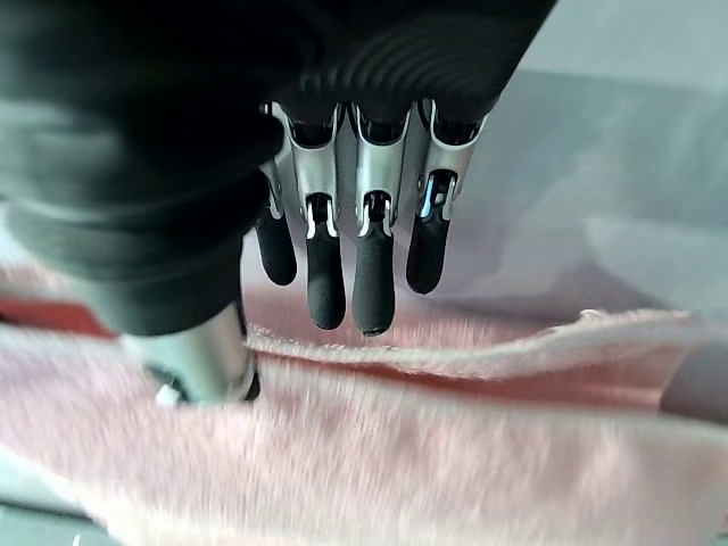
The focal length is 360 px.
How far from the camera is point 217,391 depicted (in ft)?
0.30

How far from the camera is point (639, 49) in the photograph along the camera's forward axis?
0.413 feet

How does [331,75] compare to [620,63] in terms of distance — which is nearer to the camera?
[331,75]

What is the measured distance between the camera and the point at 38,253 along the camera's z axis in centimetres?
5.7

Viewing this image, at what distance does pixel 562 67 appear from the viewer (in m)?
0.13

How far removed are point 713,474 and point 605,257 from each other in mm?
123

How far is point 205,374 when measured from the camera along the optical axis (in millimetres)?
84

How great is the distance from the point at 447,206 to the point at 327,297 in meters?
0.05

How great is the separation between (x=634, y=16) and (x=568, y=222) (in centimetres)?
7.4

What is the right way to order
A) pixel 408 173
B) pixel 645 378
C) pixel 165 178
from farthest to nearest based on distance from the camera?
pixel 645 378 > pixel 408 173 > pixel 165 178

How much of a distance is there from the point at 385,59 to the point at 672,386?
21.8 centimetres

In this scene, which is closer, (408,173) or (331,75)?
(331,75)

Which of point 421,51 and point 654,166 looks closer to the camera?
point 421,51

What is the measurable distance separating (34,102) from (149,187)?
15 millimetres

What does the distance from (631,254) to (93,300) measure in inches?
8.02

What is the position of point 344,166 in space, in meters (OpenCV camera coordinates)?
(-0.001, -0.041, 0.121)

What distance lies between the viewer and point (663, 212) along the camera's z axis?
155mm

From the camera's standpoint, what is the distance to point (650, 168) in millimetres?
148

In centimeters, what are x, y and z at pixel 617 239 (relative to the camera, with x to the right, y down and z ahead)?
(12.1, -2.2, 16.2)

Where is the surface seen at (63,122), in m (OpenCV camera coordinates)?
(-0.035, -0.020, 0.044)

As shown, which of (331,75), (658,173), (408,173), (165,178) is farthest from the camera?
(658,173)

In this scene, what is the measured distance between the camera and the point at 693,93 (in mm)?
131

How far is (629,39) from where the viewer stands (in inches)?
4.89
